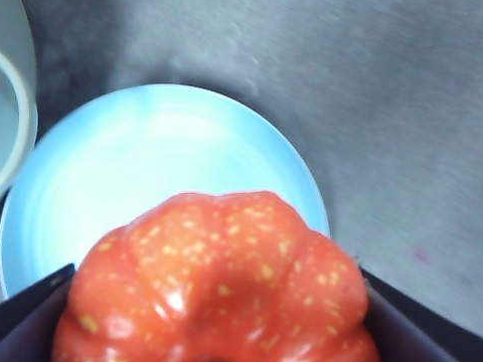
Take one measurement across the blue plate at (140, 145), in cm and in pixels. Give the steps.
Actual size ≈ 18.0 cm
Edges: (5, 204), (294, 148)
Size in pixels = √((294 − 5)² + (204 − 148)²) = 294 px
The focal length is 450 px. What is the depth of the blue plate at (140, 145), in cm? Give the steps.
Distance from the camera = focal length × actual size / size in pixels = 450 × 18.0 / 294 = 27.6 cm
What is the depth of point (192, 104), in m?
0.286
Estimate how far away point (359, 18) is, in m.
0.311
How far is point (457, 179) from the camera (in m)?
0.317
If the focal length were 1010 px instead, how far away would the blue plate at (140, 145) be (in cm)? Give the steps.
Distance from the camera = focal length × actual size / size in pixels = 1010 × 18.0 / 294 = 61.8 cm
